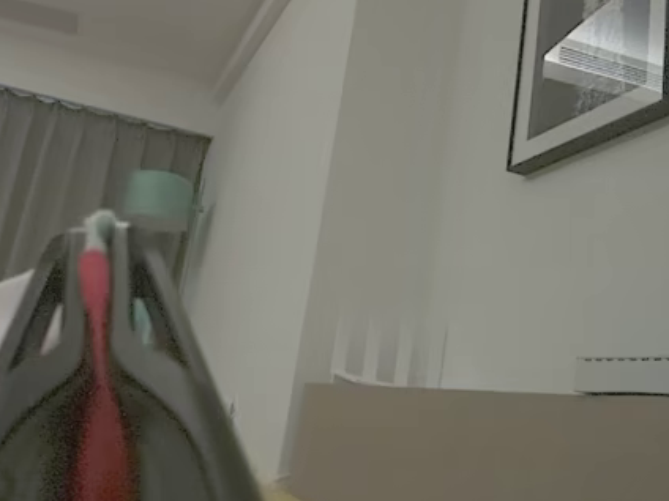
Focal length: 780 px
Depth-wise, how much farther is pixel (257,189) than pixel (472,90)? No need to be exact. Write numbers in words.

sixty-three centimetres

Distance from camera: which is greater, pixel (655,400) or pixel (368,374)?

pixel (368,374)

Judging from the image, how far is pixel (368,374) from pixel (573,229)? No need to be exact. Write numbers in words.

fifty centimetres

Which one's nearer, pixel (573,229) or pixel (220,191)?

pixel (573,229)

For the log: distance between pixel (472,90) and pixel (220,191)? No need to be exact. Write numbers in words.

one hundred fifty-five centimetres

